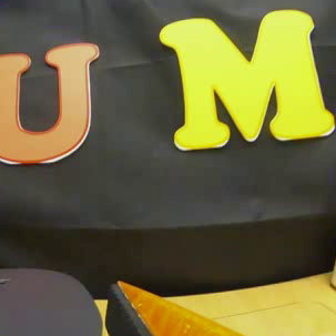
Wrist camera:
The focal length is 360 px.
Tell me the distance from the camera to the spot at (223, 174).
Measured from the camera, the spot at (223, 174) is 69 cm away.
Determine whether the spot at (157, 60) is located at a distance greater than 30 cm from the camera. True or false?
True.
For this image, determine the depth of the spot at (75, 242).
The camera is separated from the spot at (75, 242) by 69 cm.
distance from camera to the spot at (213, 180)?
The depth at the spot at (213, 180) is 69 cm.
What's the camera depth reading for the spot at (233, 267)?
The camera is separated from the spot at (233, 267) by 72 cm.
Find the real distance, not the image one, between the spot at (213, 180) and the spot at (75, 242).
As the crow flies, the spot at (213, 180) to the spot at (75, 242) is 31 cm.
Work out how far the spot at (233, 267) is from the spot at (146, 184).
The actual distance between the spot at (233, 267) and the spot at (146, 184) is close to 28 cm.
